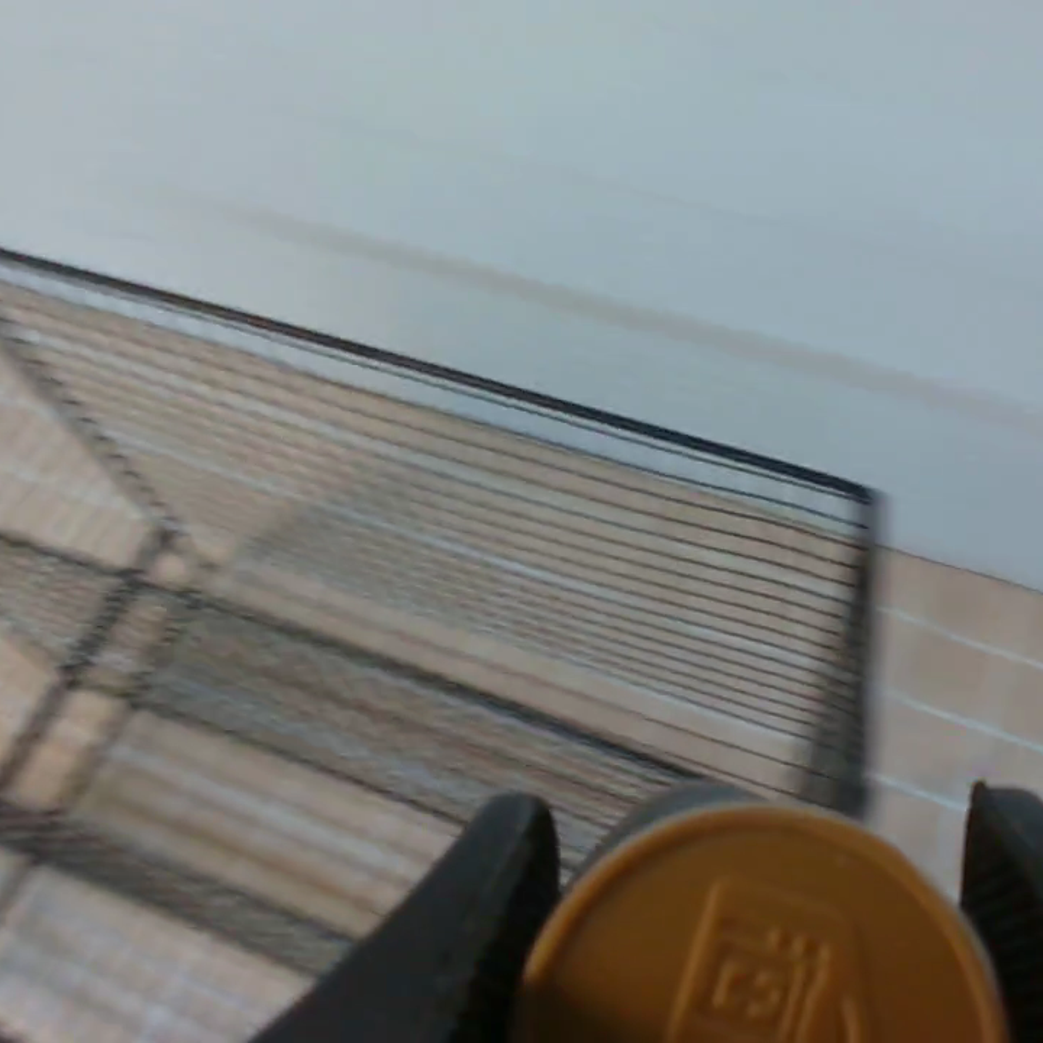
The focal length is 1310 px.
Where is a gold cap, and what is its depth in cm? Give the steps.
Position in the image: (761, 943)
Edges: (548, 922), (966, 922)
Size in pixels = 966 - 548 = 418 px
Real size ~ 2.8 cm
Distance = focal length * real size / size in pixels = 1310 * 2.8 / 418 = 8.8 cm
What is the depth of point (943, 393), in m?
0.516
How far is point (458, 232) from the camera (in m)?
0.545
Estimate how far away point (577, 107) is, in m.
0.449
